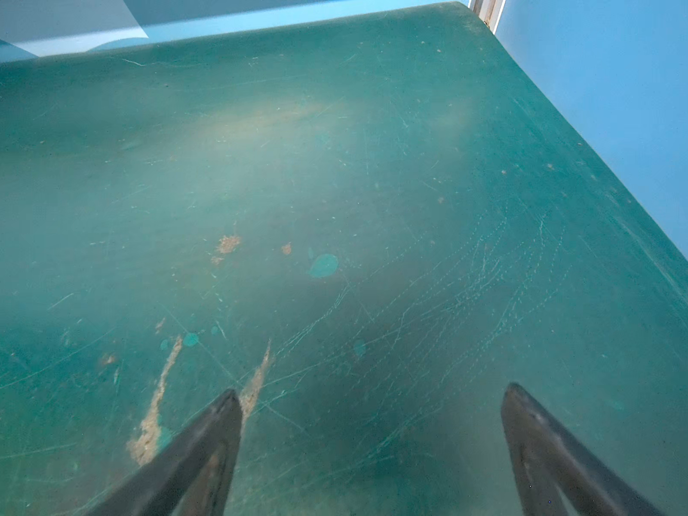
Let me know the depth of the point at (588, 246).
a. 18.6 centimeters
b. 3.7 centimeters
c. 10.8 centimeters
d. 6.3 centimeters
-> a.
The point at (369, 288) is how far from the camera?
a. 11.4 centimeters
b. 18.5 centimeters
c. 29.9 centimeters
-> b.
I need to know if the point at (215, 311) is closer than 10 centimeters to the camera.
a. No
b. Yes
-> a.
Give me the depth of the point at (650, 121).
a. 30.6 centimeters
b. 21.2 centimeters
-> b.
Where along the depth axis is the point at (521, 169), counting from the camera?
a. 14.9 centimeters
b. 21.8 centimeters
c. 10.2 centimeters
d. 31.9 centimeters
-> b.
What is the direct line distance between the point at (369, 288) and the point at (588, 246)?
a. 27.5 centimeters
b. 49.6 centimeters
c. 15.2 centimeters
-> c.
